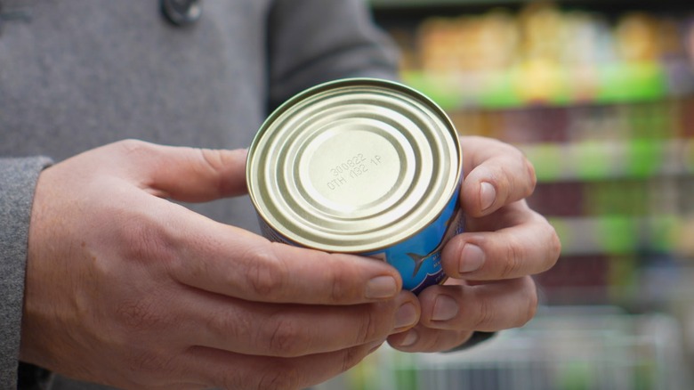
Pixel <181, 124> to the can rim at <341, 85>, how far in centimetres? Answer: 12.3
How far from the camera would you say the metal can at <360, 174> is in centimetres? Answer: 41.0
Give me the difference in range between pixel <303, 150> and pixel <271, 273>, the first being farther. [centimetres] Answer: 5.6
